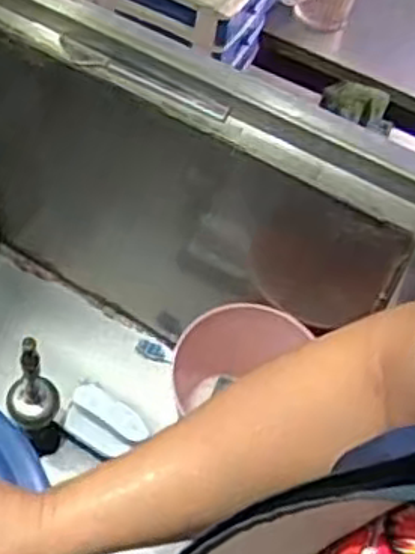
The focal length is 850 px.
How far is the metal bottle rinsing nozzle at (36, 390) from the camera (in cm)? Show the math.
Opposite edges: (26, 337), (41, 457)
Real size ≈ 12.1 cm
Size in pixels = √((41 − 26)² + (457 − 337)²) = 121 px
Distance from the camera = focal length × real size / size in pixels = 850 × 12.1 / 121 = 85.0 cm
